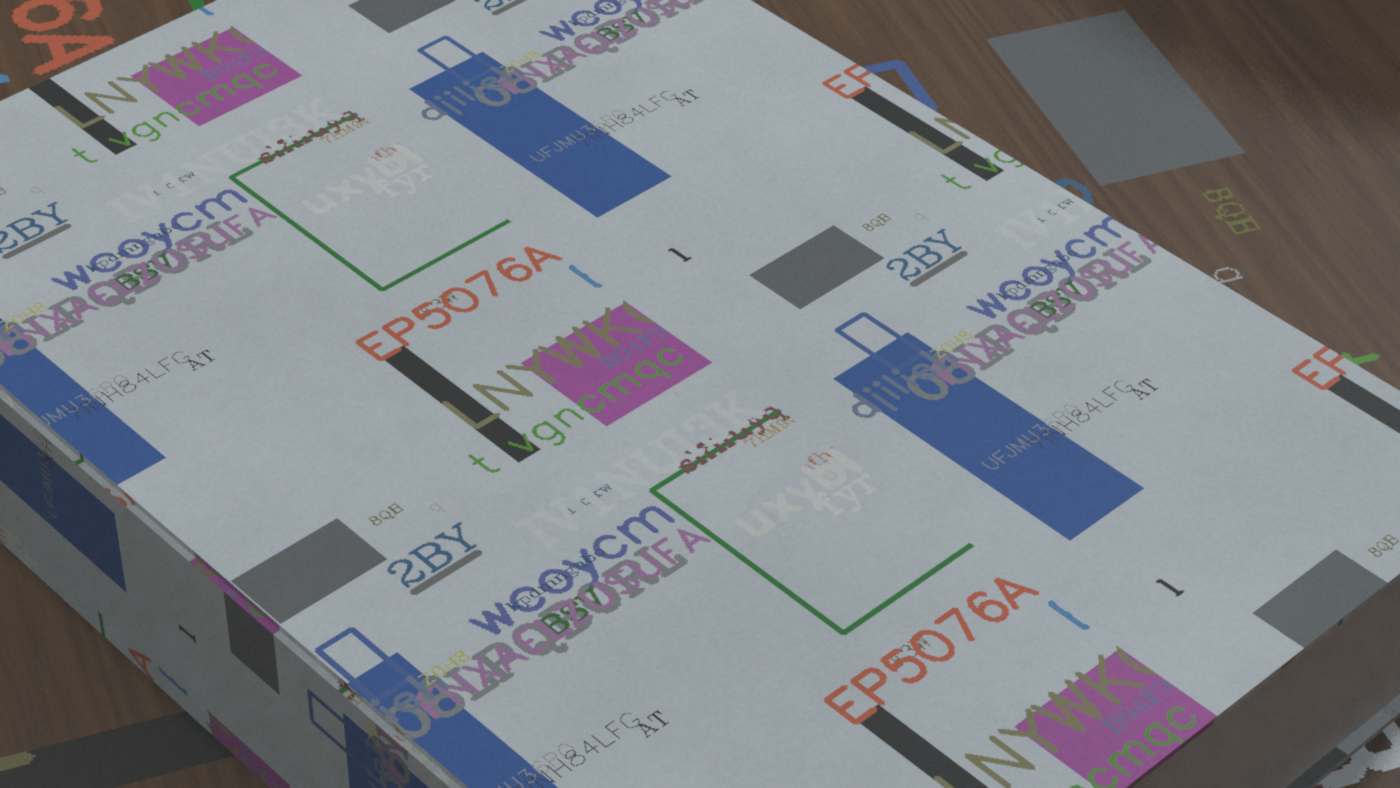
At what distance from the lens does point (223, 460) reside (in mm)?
395

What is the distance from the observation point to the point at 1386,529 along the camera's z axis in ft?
1.27

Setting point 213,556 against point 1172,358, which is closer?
point 213,556

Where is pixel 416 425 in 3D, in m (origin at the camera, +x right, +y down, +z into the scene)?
(-0.037, 0.004, 0.401)

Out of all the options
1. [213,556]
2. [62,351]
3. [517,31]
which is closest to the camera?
[213,556]

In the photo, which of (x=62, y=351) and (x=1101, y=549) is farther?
(x=62, y=351)

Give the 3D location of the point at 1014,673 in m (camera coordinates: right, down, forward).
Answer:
(0.038, 0.034, 0.369)

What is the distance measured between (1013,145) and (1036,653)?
0.15 meters

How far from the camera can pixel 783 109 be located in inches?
17.89

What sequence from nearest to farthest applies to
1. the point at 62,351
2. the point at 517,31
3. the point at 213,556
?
the point at 213,556, the point at 62,351, the point at 517,31

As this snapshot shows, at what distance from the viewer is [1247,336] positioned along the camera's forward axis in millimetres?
417

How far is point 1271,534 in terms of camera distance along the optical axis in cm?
38.8

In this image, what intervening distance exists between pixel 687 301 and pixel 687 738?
81mm

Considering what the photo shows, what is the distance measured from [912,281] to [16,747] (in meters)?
0.14

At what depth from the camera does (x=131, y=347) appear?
411 millimetres

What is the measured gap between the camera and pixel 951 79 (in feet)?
1.70

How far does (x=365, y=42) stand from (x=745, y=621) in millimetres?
134

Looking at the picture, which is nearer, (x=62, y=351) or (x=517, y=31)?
(x=62, y=351)

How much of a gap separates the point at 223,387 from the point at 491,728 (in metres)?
0.07

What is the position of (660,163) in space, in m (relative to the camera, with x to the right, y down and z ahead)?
(-0.006, -0.033, 0.444)

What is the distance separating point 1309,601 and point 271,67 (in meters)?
0.18

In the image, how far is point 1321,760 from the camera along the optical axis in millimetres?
402

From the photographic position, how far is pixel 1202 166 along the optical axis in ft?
1.64
